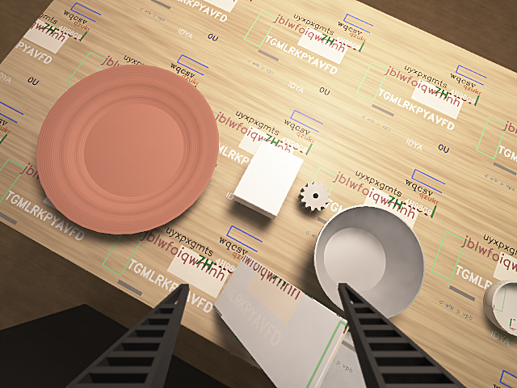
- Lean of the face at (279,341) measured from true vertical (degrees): 35
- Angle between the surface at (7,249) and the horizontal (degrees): 0
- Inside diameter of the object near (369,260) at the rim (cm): 11
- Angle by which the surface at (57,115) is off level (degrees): 20
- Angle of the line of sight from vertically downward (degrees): 12
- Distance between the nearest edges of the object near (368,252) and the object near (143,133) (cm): 14
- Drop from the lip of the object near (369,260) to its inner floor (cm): 4
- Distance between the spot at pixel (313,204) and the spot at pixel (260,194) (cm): 7
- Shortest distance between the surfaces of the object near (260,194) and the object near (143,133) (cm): 3
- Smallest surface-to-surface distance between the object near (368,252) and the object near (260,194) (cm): 5
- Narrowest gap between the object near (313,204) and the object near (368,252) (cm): 2
